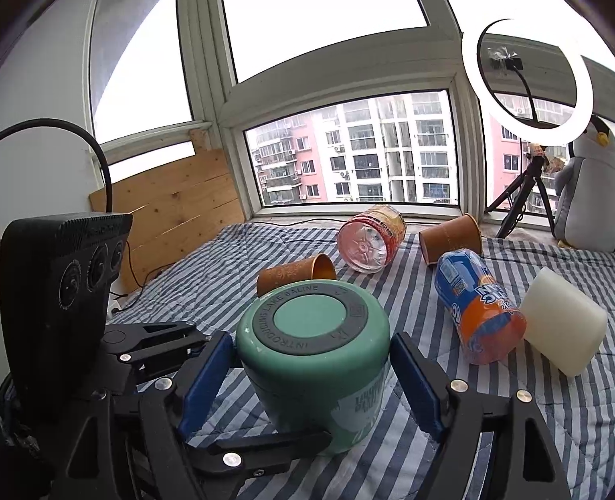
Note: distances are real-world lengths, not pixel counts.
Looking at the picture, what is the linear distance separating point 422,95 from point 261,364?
0.613 meters

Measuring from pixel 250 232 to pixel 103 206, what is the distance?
394mm

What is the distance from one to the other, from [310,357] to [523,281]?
0.341 metres

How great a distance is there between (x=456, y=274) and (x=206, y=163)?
73.0 cm

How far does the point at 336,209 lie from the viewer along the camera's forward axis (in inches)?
26.85

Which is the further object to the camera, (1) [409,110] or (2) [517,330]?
(1) [409,110]

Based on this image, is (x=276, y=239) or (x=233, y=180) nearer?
(x=276, y=239)

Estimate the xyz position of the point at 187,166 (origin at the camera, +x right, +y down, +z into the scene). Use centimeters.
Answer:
(-35.2, -25.3, 64.3)

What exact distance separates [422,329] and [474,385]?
8.8 cm

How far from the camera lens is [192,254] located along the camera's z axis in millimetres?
597

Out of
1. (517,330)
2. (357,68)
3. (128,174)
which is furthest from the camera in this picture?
(128,174)

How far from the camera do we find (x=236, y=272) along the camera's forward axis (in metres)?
0.455

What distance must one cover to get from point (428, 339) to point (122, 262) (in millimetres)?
648

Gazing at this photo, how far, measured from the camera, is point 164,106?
61.7 cm

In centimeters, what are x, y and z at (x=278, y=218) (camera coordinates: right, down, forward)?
(-9.0, -9.9, 77.7)

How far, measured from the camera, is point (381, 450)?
130mm

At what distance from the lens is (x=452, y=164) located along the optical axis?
490 mm

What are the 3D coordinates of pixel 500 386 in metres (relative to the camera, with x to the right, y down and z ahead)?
(0.169, 0.114, 0.140)

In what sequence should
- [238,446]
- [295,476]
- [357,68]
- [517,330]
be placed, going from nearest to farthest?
[238,446]
[295,476]
[517,330]
[357,68]

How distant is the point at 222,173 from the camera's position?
747 mm

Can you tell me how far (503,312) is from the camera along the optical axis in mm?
144

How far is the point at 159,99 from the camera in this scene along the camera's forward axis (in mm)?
597

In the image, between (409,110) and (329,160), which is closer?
(409,110)
